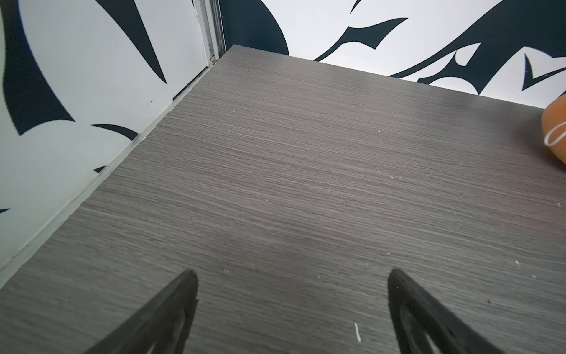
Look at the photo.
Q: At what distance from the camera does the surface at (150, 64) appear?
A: Its depth is about 11.7 inches.
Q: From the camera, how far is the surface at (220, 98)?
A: I'd estimate 11.6 inches.
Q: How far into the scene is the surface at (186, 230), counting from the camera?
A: Close to 6.7 inches.
